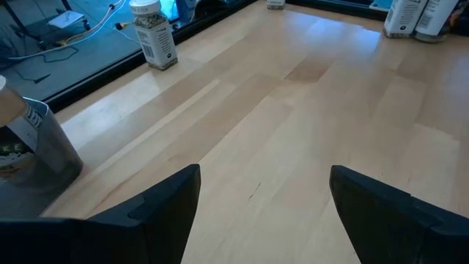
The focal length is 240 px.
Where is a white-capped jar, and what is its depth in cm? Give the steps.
Position in the image: (150, 20)
Opposite edges: (138, 37), (170, 27)
Apparent size = sqrt((170 - 138)^2 + (37 - 27)^2) = 34 px
True size ≈ 5.3 cm
Distance from the camera = focal length * true size / apparent size = 240 * 5.3 / 34 = 37.4 cm
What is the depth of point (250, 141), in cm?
29.4
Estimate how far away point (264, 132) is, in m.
0.303
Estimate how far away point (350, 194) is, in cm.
8.8
